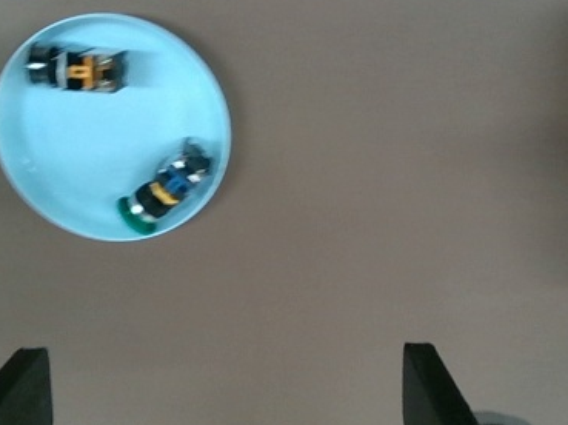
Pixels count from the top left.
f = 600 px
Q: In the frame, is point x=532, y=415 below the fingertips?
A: Yes.
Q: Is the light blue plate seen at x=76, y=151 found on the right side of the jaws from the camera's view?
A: No
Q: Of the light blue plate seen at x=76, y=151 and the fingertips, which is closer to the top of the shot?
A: The light blue plate seen at x=76, y=151 is nearer the top of the shot than the fingertips.
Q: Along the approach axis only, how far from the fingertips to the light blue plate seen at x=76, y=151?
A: Around 321mm forward.
